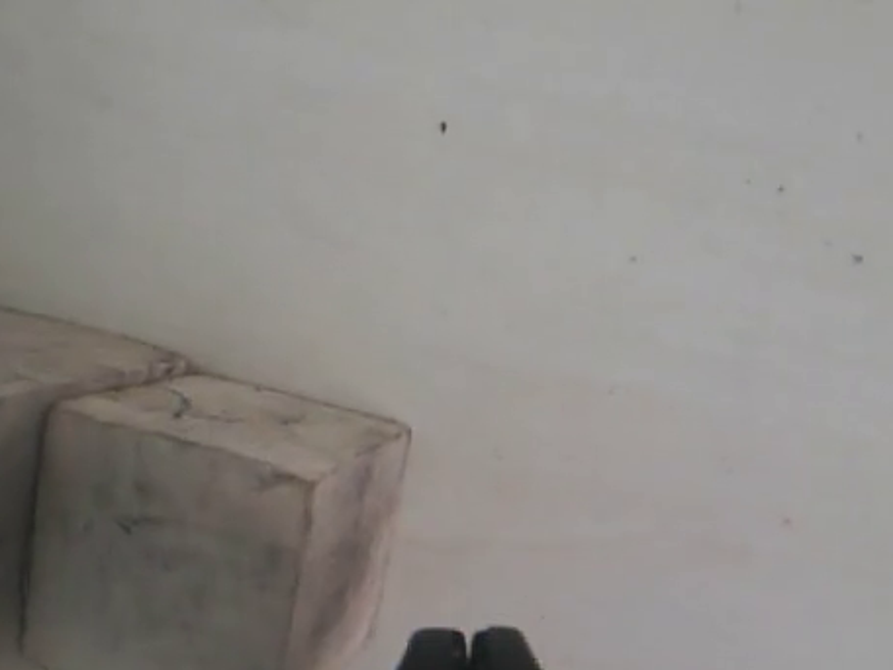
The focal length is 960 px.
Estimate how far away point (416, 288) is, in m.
0.156
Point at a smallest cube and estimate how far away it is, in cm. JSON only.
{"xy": [216, 514], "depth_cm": 12.5}
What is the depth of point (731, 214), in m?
0.141
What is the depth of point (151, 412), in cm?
13.5
